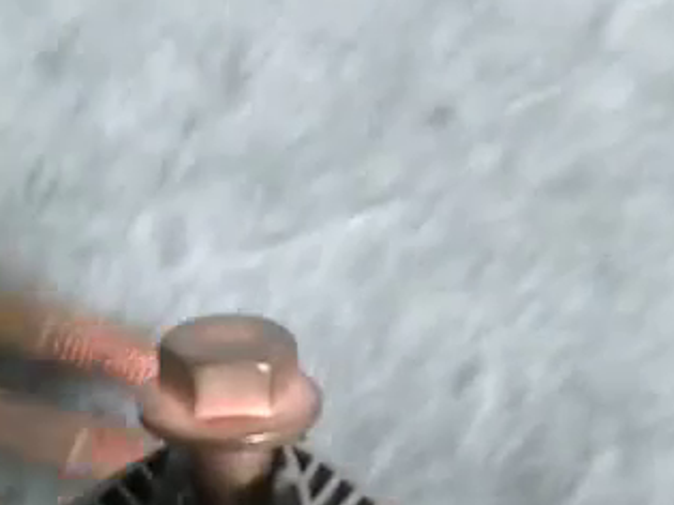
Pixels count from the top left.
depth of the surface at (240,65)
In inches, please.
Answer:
Its depth is about 7.7in.
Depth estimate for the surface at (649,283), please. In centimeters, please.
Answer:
Around 19.6cm.
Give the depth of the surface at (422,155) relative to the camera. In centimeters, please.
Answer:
It's roughly 19.6cm from the lens.
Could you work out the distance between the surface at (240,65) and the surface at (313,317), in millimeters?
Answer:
~54mm
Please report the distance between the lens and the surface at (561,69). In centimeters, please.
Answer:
I'd estimate 20.9cm.
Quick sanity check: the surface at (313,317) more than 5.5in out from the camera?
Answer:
Yes
